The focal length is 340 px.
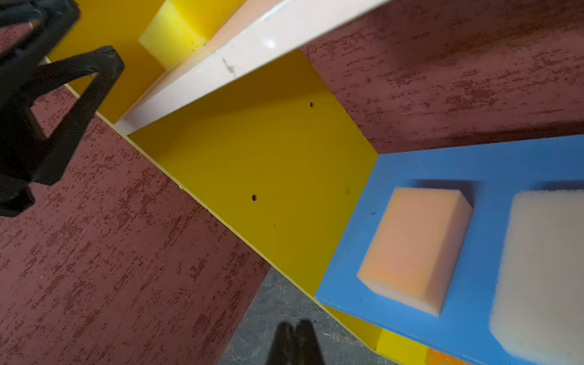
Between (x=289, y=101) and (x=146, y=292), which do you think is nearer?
(x=289, y=101)

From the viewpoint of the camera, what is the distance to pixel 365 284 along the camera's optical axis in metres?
0.34

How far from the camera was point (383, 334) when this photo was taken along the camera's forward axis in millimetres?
461

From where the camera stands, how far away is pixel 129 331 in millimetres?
632

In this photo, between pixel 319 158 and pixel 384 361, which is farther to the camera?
pixel 384 361

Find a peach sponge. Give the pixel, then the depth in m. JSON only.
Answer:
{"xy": [418, 246], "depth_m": 0.304}

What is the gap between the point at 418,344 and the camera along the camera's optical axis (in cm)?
42.4

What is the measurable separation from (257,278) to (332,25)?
75.1 cm

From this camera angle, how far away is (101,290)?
60.2cm

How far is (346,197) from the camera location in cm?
43.2

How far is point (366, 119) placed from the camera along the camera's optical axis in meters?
0.63

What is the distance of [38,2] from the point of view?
5.91 inches

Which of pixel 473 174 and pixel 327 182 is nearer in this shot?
pixel 473 174

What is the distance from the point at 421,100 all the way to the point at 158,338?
61.7cm

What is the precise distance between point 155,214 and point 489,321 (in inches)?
22.65

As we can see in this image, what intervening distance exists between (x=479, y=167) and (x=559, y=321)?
0.17 m

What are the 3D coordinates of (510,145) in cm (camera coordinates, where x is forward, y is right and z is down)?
(33.5, 21.8, -3.6)

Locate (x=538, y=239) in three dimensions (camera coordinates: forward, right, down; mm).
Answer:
(244, 174, 36)
